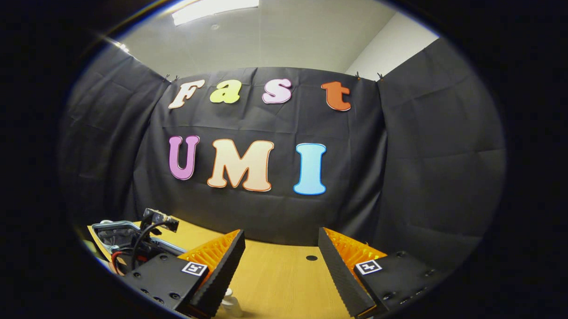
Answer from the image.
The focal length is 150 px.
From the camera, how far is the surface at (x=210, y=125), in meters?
0.869 meters

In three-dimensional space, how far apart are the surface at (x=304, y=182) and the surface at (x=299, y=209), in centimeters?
16.4 centimeters

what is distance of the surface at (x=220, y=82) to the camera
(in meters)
0.969 meters

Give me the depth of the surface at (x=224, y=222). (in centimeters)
75.1 centimeters

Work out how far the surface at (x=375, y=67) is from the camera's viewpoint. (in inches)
43.7 inches

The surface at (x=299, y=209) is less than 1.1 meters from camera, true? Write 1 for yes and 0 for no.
1

